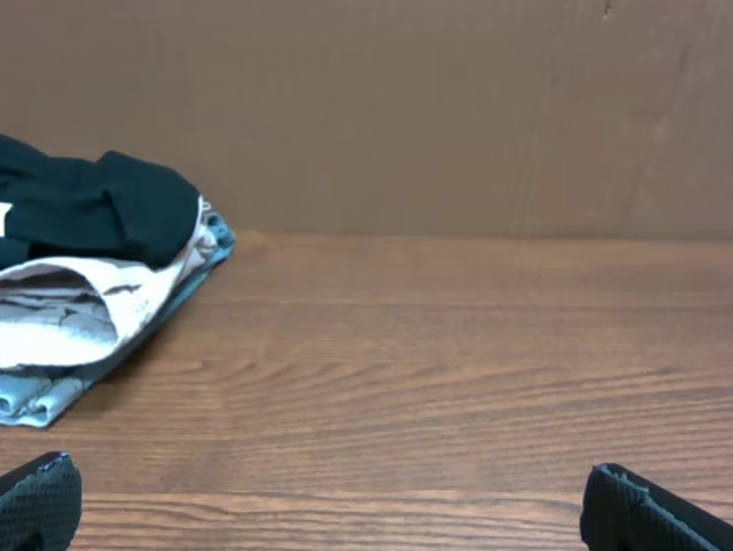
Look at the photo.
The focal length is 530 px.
### Which way, left or right, is the wrong direction to pan the camera to centre the cloth at (4,398)?
1: left
2: right
2

### Sorting detections by x descending, would the black garment at (113,206) come after or before an object sitting exactly at the image centre?
1: after
2: before
1

